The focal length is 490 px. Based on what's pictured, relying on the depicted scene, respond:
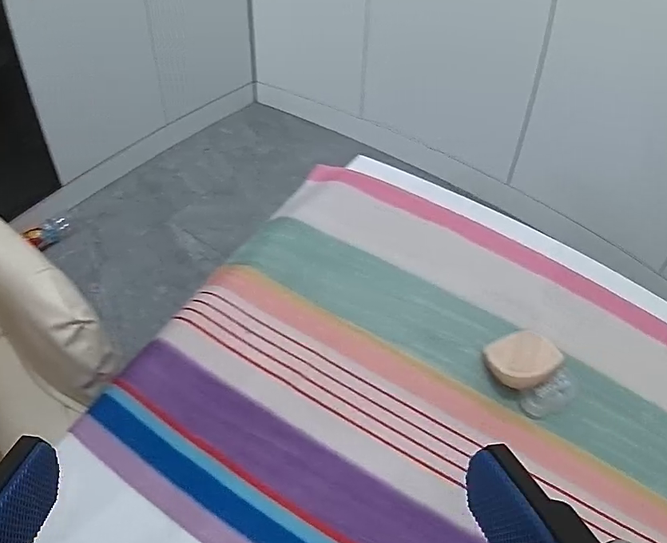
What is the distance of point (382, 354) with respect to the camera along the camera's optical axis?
1.335 ft

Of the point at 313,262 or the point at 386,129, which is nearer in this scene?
the point at 313,262

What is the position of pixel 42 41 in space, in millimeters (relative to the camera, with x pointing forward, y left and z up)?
(902, 643, 550)

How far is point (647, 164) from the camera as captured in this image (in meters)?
0.942

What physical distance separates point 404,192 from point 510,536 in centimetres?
49.8

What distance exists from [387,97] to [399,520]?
120.2cm

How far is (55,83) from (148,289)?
1.851 ft

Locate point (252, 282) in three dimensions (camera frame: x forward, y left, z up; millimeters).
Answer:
(451, 75, -10)

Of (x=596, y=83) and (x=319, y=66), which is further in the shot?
(x=319, y=66)

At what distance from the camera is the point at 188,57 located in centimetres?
130.0

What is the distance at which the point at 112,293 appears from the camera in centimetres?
102.1

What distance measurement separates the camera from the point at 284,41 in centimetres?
140.2

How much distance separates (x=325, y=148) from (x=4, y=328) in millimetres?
1150

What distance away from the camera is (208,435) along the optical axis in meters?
0.345

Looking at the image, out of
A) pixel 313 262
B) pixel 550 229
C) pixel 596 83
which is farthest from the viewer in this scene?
pixel 550 229

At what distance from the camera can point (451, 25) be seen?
1.062m

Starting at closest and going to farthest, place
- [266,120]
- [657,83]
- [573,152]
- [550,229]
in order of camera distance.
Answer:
[657,83] < [573,152] < [550,229] < [266,120]

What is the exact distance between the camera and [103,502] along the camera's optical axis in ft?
0.978

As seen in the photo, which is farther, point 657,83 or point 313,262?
point 657,83

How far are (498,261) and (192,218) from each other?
0.886 meters

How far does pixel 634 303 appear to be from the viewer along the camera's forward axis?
470 mm

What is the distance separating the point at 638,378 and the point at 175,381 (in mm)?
428

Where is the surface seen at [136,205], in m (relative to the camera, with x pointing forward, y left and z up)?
(1.226, 0.515, 0.180)
